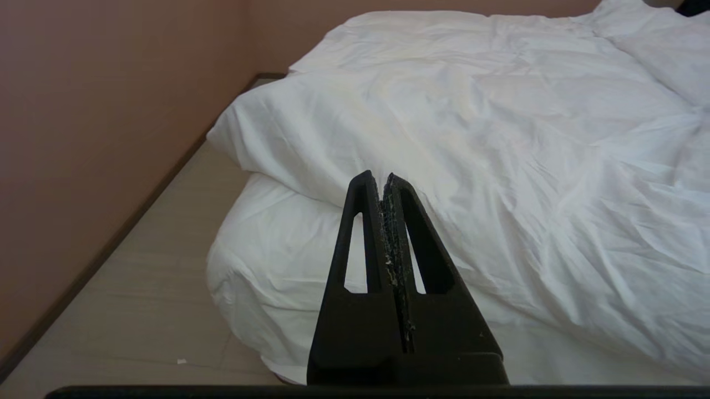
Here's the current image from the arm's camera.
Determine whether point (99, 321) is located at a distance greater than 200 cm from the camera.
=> No.
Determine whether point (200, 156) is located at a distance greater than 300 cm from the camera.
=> No.
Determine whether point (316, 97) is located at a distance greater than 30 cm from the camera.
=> Yes.
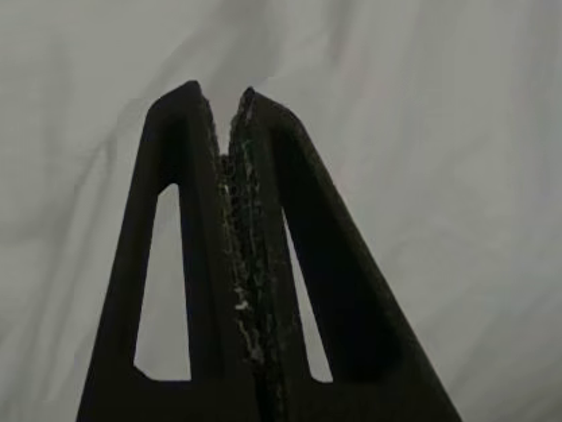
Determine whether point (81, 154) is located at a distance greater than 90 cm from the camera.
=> No.
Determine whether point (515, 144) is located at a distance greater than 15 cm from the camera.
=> Yes.
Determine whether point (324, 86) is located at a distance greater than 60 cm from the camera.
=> No.
